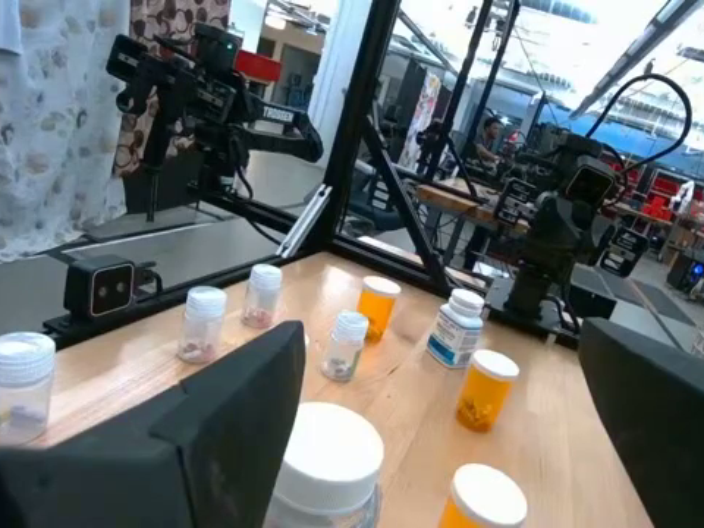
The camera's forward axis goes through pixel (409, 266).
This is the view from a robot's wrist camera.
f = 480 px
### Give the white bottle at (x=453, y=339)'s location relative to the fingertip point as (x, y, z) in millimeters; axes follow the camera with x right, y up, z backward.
(38, -67, -443)

